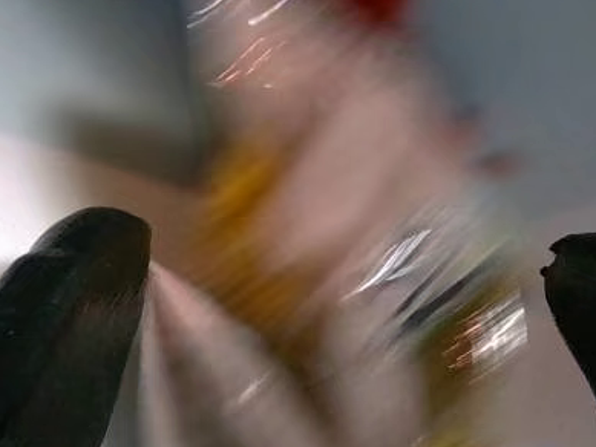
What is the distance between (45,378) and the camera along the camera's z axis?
65mm

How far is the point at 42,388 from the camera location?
6.4 cm

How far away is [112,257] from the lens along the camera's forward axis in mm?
84

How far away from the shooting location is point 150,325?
108 mm

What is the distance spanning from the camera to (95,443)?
83 millimetres

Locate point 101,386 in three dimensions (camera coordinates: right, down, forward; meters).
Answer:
(-0.026, 0.021, 0.082)

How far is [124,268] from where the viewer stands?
0.089 meters

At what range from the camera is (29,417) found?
62 mm

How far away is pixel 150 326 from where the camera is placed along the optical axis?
4.25 inches

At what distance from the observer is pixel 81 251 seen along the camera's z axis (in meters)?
0.079
